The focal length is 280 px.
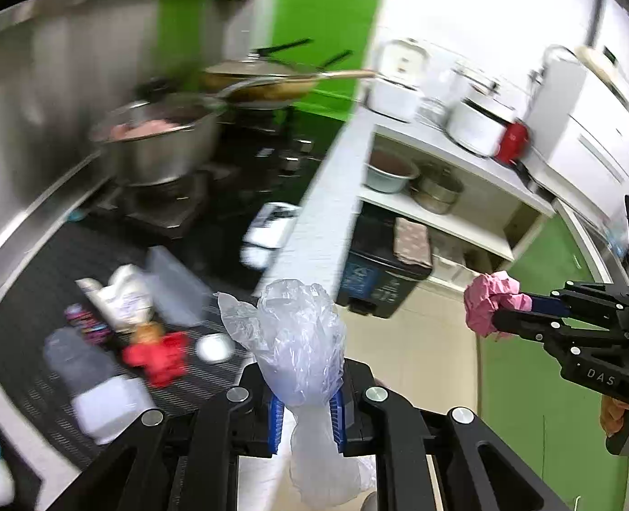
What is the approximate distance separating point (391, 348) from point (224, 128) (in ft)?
3.628

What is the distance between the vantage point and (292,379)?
7.8cm

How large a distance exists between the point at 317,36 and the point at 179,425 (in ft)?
3.467

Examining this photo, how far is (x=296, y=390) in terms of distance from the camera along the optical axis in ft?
0.254

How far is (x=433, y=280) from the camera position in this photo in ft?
4.677

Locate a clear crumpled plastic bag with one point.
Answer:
(299, 342)

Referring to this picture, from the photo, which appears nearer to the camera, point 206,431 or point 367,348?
point 206,431

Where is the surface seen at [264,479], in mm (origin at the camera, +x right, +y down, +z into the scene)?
(-47, 215, 203)

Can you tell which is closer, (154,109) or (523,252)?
(154,109)

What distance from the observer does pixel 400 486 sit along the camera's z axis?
0.142 ft

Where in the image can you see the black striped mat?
[36,315]

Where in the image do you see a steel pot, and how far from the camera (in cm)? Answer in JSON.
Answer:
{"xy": [159, 142], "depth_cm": 30.3}

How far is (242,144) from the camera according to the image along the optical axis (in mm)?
613

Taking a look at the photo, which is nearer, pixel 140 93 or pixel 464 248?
pixel 140 93

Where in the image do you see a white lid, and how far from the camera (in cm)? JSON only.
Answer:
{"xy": [213, 349], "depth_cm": 28.1}

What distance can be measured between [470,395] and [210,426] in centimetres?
142.4

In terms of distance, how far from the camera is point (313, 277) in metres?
0.389

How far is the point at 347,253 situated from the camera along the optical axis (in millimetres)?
1056

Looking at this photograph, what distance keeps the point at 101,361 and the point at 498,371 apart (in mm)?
1399

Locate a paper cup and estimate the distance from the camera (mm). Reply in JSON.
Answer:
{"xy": [127, 301], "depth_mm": 285}

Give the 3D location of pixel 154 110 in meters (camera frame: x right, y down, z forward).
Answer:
(-0.293, -0.276, 0.406)

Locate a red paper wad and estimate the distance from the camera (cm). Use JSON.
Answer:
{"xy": [163, 360], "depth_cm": 22.9}

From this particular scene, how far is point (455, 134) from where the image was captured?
1001mm
